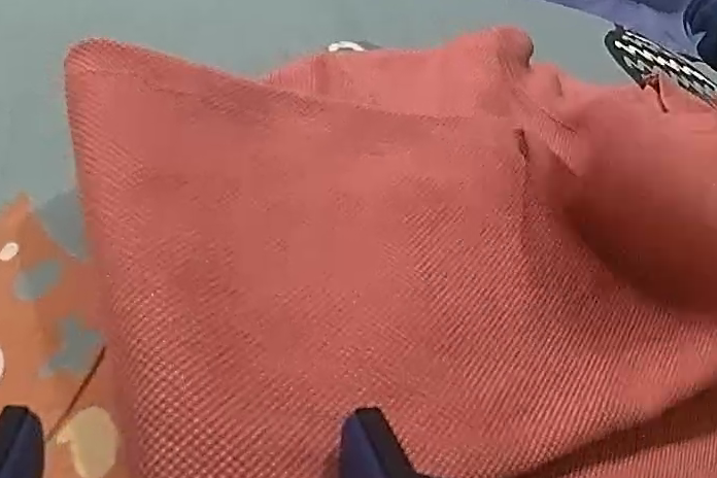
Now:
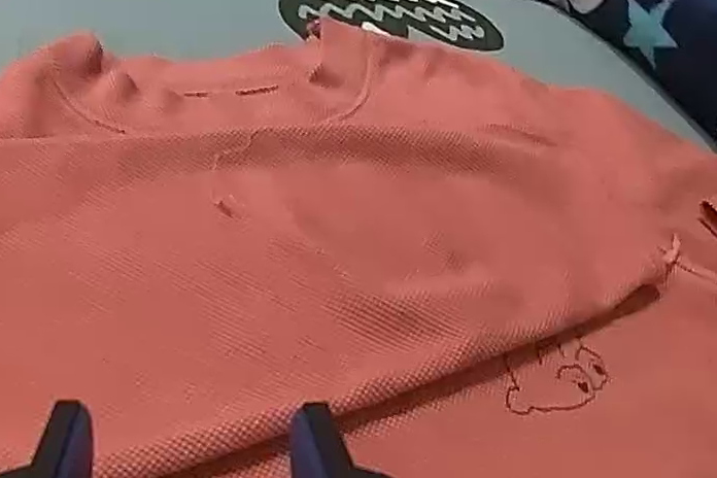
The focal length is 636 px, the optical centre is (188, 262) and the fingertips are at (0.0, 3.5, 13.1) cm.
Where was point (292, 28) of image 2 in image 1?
[629, 75]
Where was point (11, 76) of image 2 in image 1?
[467, 46]
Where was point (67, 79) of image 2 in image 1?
[514, 65]
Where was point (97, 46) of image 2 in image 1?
[527, 43]
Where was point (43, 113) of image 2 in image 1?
[504, 90]
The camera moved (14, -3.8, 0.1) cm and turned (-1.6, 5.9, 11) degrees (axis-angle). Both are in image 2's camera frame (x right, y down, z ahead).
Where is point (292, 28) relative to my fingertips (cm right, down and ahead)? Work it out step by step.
In image 1: (629, 75)
Lens distortion: too large to triangulate
Depth by eye ~ 30.4 cm
Right of the camera ~ 5.2 cm
Down from the camera ~ -11.9 cm
From the fingertips = (right, down, depth) - fingertips = (5.2, -11.9, 30.4) - (0.0, 3.5, 13.1) = (5.2, -15.4, 17.3) cm
Between the fingers? no
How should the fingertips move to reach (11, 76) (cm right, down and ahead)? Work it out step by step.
In image 1: (467, 46)
Lens distortion: too large to triangulate
Depth by eye ~ 23.4 cm
Right of the camera ~ -6.9 cm
Down from the camera ~ -7.3 cm
From the fingertips = (right, down, depth) - fingertips = (-6.9, -7.3, 23.4) - (0.0, 3.5, 13.1) = (-6.9, -10.8, 10.3) cm
Between the fingers? no
